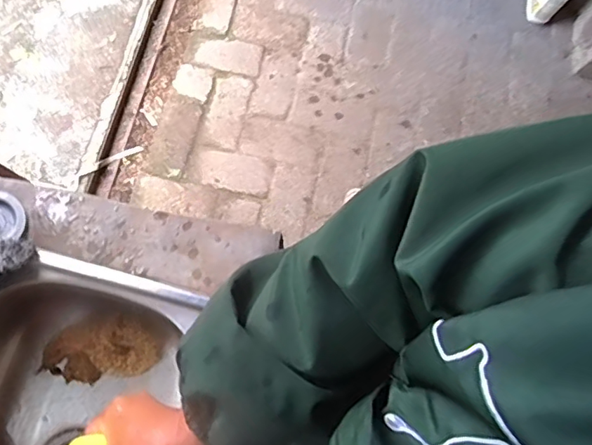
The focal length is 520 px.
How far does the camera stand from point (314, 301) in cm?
34.5

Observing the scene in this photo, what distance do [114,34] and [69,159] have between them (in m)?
0.392

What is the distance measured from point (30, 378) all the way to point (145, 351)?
176mm

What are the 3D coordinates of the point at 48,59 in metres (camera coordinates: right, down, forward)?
(-0.719, -0.472, 1.397)

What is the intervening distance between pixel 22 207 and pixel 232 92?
0.893m

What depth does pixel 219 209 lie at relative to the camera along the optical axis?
1.405 m

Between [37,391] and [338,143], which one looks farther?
[338,143]

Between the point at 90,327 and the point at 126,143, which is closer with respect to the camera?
the point at 90,327

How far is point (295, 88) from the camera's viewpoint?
1.491 m

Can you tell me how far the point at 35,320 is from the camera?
746 millimetres

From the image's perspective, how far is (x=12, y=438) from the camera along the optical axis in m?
0.734

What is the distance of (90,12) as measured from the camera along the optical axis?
4.687 feet

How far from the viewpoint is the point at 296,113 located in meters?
1.478

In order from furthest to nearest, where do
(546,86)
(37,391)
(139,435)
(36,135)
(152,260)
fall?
(546,86), (36,135), (37,391), (152,260), (139,435)

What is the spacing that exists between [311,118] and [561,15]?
83.2 cm

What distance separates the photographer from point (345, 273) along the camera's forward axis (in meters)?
0.323

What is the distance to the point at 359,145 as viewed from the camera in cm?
147.0

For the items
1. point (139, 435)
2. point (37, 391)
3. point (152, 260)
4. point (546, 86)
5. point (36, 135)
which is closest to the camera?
point (139, 435)

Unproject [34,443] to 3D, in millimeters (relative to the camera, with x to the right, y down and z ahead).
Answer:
(-368, 307, 740)

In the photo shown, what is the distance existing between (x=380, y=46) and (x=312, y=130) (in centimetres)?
35.3

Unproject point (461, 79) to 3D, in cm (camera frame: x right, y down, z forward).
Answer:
(48.6, -42.8, 155.3)

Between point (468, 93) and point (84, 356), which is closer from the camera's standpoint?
point (84, 356)

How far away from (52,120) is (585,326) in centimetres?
144.4
